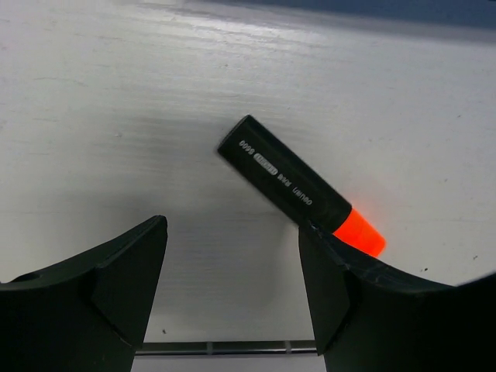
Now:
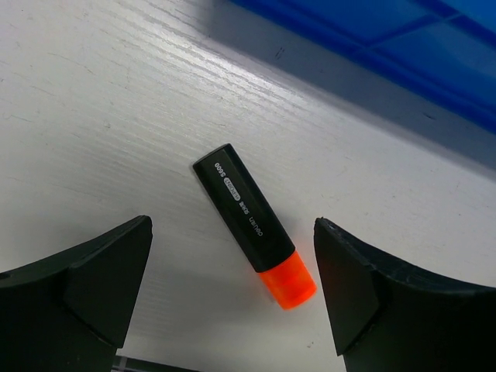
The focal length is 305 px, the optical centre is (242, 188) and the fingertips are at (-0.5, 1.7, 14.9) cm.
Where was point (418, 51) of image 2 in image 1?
out of view
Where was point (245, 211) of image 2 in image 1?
[286, 183]
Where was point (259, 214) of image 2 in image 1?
[303, 182]
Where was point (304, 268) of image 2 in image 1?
[367, 225]
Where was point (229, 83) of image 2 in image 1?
[230, 45]
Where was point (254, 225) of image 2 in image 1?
[299, 195]
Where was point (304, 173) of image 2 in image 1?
[342, 121]
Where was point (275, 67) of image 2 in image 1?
[277, 6]
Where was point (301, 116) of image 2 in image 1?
[323, 56]
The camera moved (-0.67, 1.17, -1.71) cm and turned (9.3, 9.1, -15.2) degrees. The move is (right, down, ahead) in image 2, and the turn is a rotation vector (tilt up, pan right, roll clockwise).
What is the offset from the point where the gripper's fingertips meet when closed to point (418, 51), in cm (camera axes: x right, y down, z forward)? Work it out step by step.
Same point in image 1: out of view, so can't triangulate
Depth ≈ 13.1 cm
Right of the camera ≈ 7.7 cm
Down from the camera ≈ -6.0 cm
Offset = (right, down, depth) − fingertips = (7.7, -6.0, 13.1) − (-0.5, 1.7, 14.9) = (8.2, -7.7, -1.8) cm
If I closed now, would that point be between the fingertips? no
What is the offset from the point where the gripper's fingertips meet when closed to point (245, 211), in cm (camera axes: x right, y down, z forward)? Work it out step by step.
Same point in image 1: (286, 183)
Lens distortion: small
Corrected for the turn = (286, 183) rotated by (-9.3, -9.1, 15.2) degrees = (231, 238)
Parallax in y = 238 − 211 = 27 px
Pixels from centre = 238 − 188 = 50 px
Depth = (focal length × move down − pixels from centre × move ahead) / parallax = (305 × 1.17 − 50 × (-1.71)) / 27 = (356.85 − (-85.5)) / 27 = 442.35 / 27 = 16.4 cm
Right of the camera = (x − centre x) × depth / focal length = (245 − 242) × 16.4 / 305 = 0.2 cm
Down from the camera = (y − centre y) × depth / focal length = (211 − 188) × 16.4 / 305 = 1.2 cm
Offset = (right, down, depth) − fingertips = (0.2, 1.2, 16.4) − (-0.5, 1.7, 14.9) = (0.7, -0.5, 1.5) cm
If I closed now, would that point be between the fingertips? maybe
